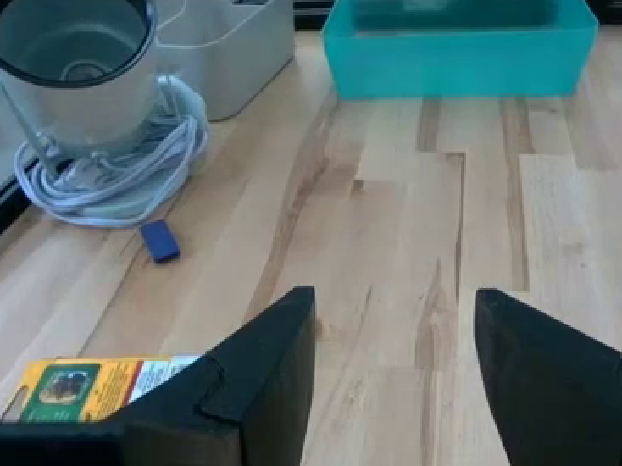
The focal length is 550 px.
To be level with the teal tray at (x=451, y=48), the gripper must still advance 17.3 inches.
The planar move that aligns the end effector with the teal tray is 3.4 inches to the right and 1.0 inches up.
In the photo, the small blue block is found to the left of the gripper.
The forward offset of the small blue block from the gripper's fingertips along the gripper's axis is 10.8 inches.
